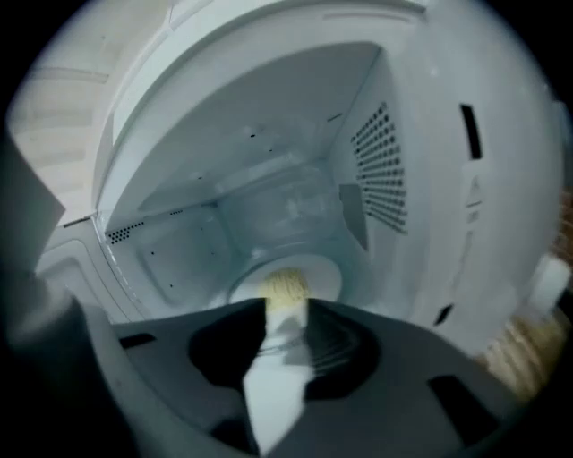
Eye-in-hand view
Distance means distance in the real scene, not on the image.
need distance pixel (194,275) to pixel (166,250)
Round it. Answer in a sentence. The segment joining pixel (194,275) and pixel (166,250) has a length of 7 centimetres.
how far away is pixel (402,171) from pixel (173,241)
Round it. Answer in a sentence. The segment joining pixel (173,241) and pixel (402,171) has a length of 28 centimetres.
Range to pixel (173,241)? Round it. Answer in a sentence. Pixel (173,241) is at a depth of 18 centimetres.
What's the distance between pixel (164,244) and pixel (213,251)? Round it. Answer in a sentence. From pixel (164,244) to pixel (213,251) it is 10 centimetres.
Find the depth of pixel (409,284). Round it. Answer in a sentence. Pixel (409,284) is at a depth of 7 centimetres.
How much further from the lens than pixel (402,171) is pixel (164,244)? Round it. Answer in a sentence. How much farther pixel (164,244) is than pixel (402,171) from the camera: 11 centimetres.
